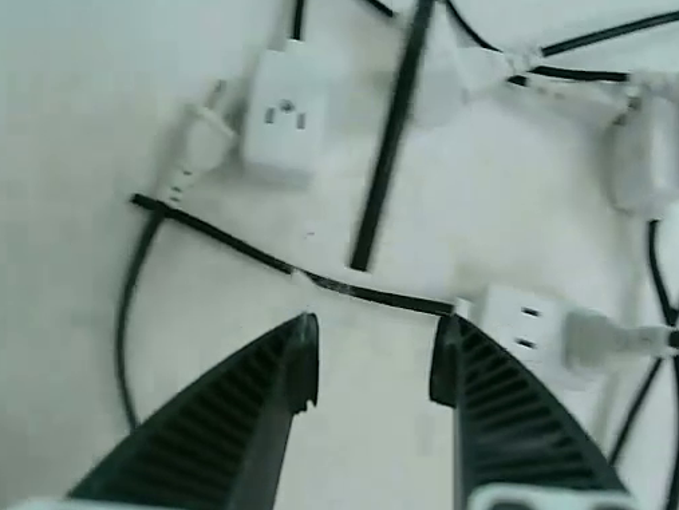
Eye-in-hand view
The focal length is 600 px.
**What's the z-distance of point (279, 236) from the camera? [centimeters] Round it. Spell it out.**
Twenty-three centimetres.

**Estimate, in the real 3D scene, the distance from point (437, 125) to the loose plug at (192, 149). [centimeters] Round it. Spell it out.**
Ten centimetres.

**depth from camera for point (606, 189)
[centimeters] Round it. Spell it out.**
Twenty-five centimetres.

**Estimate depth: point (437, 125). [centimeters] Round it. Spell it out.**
Twenty-five centimetres.

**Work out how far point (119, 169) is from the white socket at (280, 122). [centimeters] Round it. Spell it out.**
Six centimetres.

